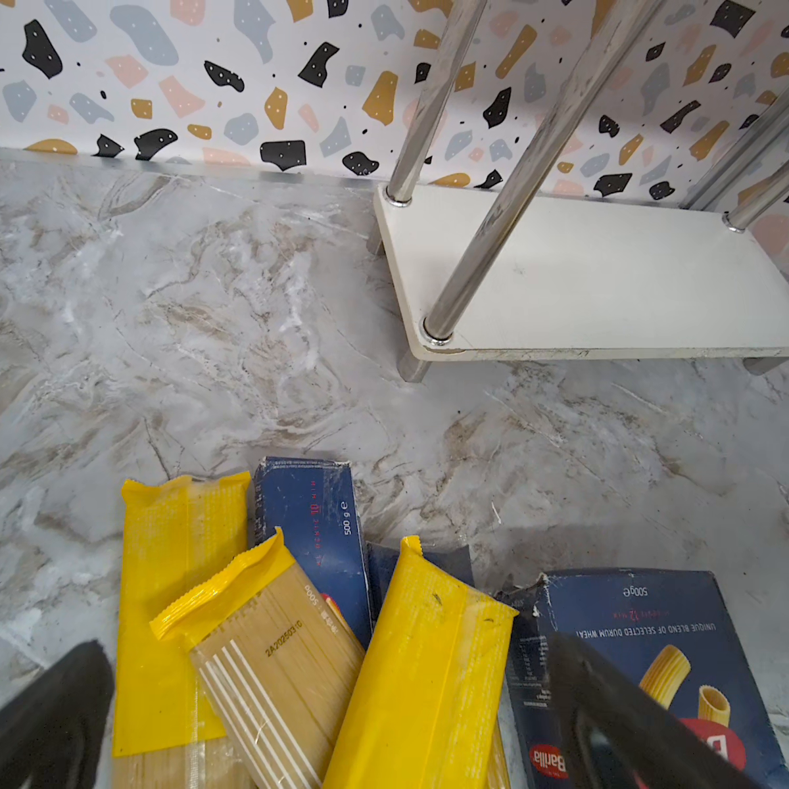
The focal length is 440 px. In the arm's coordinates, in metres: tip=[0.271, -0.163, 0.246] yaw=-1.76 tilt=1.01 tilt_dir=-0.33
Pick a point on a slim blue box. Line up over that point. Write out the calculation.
Slim blue box: pixel (311, 526)
Spot straight below the gripper: (260, 678)
Offset right in the image ≈ 0.031 m
Offset up in the image ≈ 0.088 m
Image right, in the arm's axes = (cos(yaw), sin(yaw)) = (cos(-1.76), sin(-1.76)) = (-0.188, -0.982)
Image up, in the arm's axes = (-sin(yaw), cos(yaw)) = (0.982, -0.188)
Move = offset right × image right + offset up × image up = 0.031 × (-0.188, -0.982) + 0.088 × (0.982, -0.188) = (0.081, -0.047) m
Target = tip + move = (0.271, -0.163) + (0.081, -0.047) = (0.352, -0.210) m
Length of the move = √(0.081² + (-0.047)²) = 0.094 m
Lined up already (within 0.02 m)? 0.094 ≥ 0.02, so no
